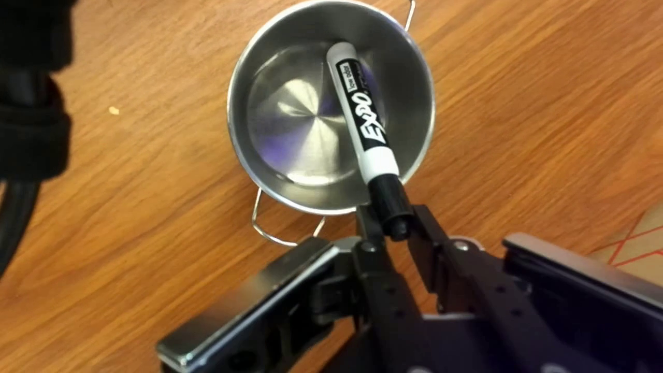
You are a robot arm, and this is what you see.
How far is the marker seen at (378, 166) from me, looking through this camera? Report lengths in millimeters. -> 166
